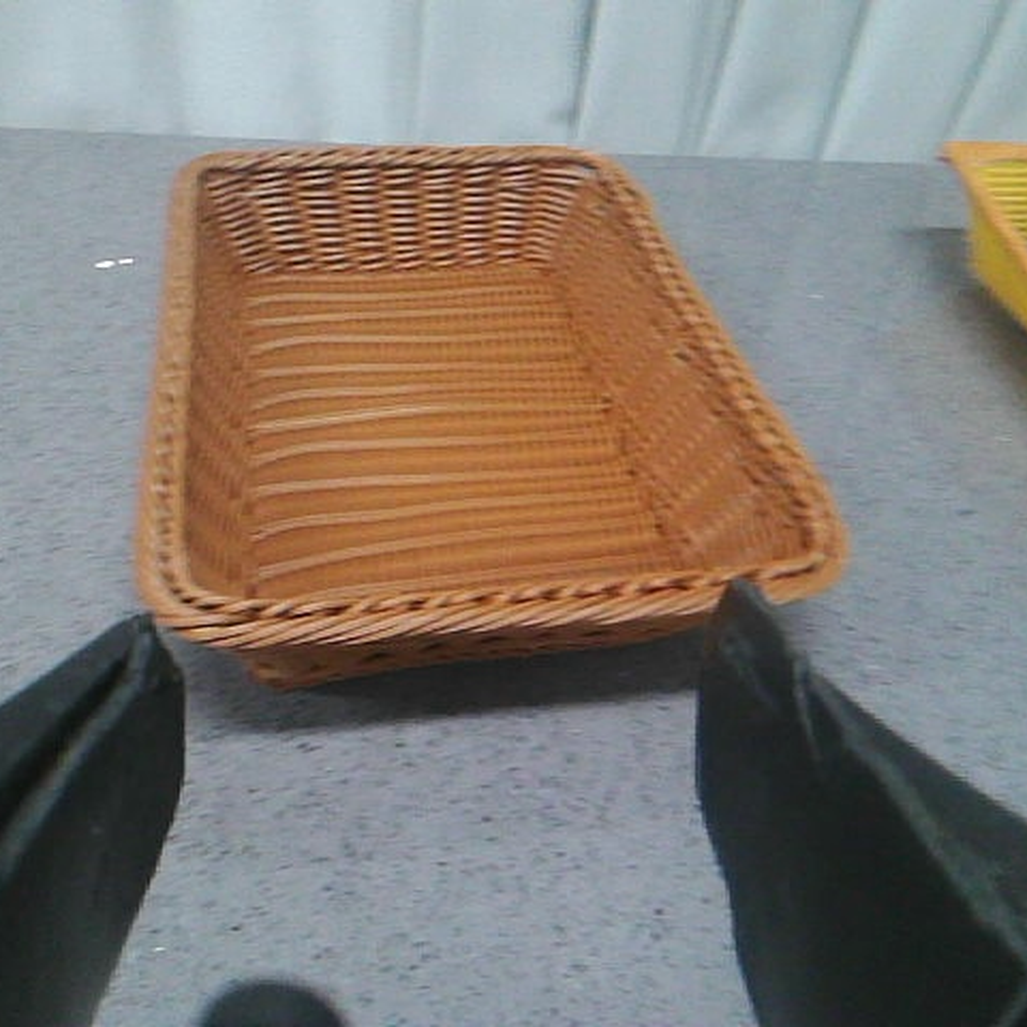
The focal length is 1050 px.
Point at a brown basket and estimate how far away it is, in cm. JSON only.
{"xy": [461, 426], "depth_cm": 48.8}
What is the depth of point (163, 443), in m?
0.373
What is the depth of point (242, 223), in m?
0.565
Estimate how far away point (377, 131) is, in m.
0.741
